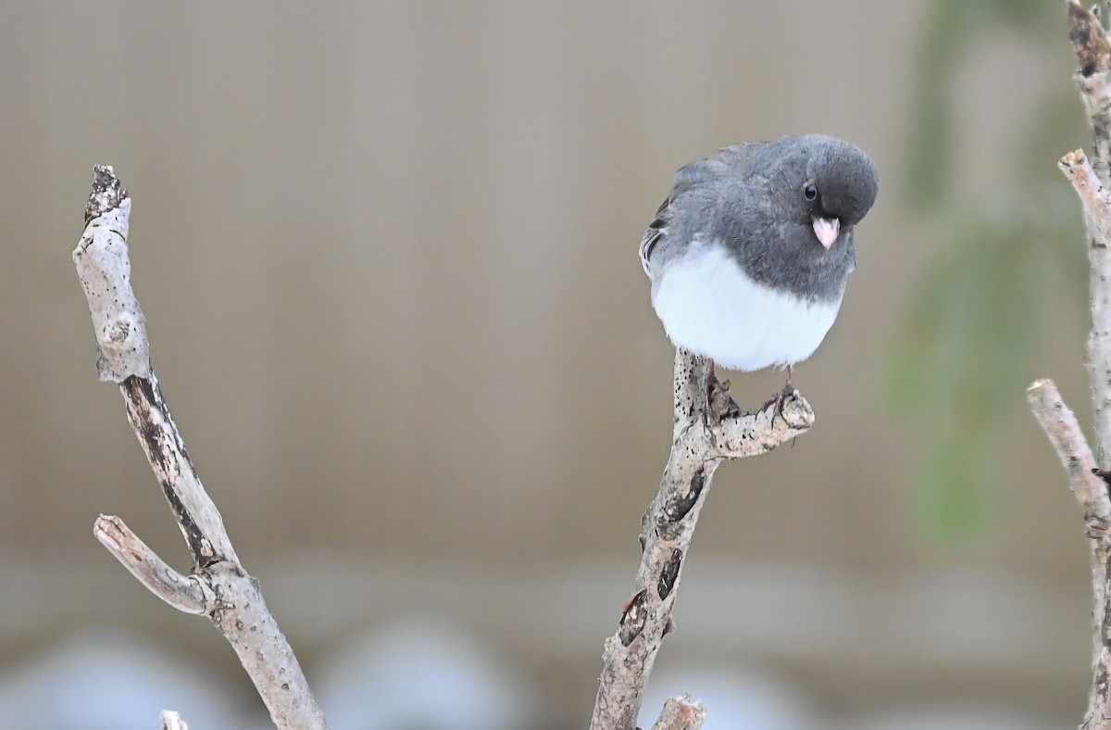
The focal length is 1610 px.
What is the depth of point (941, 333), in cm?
63.9
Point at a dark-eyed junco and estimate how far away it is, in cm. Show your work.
Pixel: (757, 248)
Edge pixels: (684, 348), (838, 139)
Size in the image = √((838 − 684)² + (348 − 139)²) = 260 px
Actual size ≈ 8.4 cm
Depth = focal length × actual size / size in the image = 1610 × 8.4 / 260 = 52.0 cm
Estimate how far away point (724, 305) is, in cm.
51.3
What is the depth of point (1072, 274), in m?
0.633
